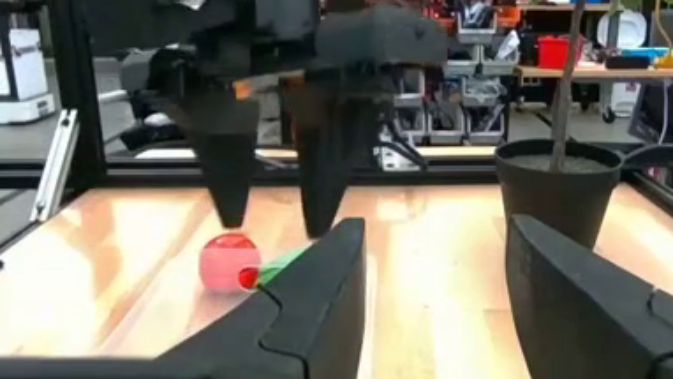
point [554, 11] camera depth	11 feet
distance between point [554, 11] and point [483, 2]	5 feet
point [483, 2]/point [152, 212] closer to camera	Point [152, 212]
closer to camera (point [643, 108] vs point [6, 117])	Point [643, 108]
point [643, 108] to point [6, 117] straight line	14 feet
